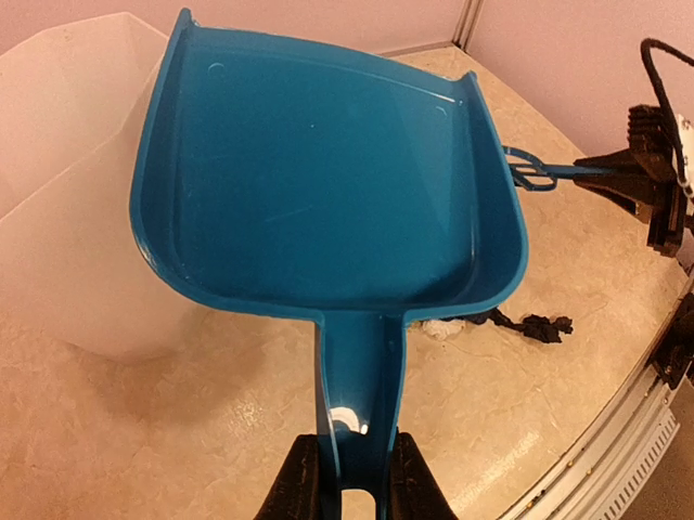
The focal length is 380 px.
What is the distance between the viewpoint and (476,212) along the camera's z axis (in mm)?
129

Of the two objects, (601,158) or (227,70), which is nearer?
(227,70)

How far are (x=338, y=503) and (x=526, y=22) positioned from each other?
0.895 m

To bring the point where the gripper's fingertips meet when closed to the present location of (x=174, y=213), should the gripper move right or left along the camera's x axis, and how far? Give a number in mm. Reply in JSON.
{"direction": "left", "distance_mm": 50}

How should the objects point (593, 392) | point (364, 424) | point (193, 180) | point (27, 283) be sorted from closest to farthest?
1. point (364, 424)
2. point (193, 180)
3. point (27, 283)
4. point (593, 392)

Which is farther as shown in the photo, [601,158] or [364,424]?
[601,158]

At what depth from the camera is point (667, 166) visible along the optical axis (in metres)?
0.185

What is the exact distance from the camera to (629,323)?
44.9 cm

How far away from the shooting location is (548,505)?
323 millimetres

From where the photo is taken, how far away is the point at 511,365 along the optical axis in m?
0.407

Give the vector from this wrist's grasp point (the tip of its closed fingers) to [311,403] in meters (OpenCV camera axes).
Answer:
(-0.038, 0.093, 0.274)

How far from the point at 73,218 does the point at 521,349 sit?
449 mm

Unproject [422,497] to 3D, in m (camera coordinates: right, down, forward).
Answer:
(0.014, 0.046, 0.064)

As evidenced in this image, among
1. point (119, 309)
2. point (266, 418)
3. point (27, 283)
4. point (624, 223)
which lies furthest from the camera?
point (624, 223)

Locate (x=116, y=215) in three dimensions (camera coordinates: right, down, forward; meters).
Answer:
(-0.124, -0.024, 0.178)

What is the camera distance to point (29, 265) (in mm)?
146

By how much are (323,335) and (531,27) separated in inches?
33.81

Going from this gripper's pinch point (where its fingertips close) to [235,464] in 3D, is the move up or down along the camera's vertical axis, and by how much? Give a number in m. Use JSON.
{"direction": "down", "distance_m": 0.148}

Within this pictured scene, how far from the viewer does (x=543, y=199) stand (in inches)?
21.53

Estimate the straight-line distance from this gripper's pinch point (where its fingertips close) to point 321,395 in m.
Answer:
0.024

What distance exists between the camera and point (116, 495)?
0.953 ft

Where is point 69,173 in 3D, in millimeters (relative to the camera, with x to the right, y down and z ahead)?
(-122, -38, 134)

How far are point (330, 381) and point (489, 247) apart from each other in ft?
0.231

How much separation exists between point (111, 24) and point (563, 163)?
0.688 metres

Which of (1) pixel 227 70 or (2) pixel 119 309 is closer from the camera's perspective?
(1) pixel 227 70

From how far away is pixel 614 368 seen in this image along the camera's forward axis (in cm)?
41.2

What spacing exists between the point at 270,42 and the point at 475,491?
41.4 centimetres
